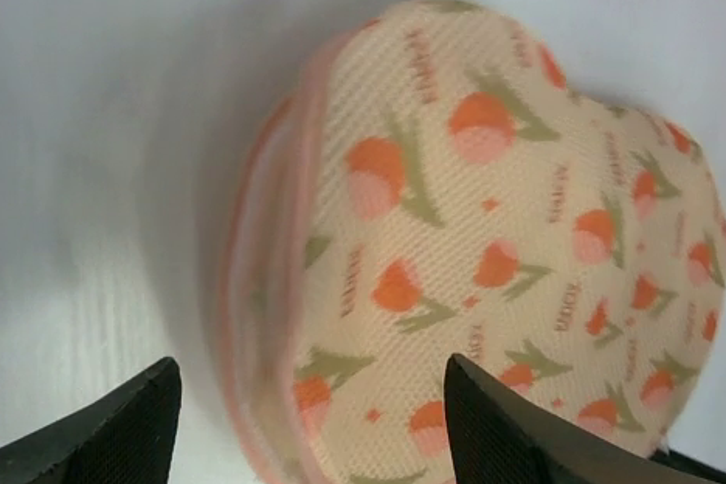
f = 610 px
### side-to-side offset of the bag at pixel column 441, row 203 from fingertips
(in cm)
4.1 centimeters to the right

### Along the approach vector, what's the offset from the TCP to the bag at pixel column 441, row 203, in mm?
roughly 59 millimeters

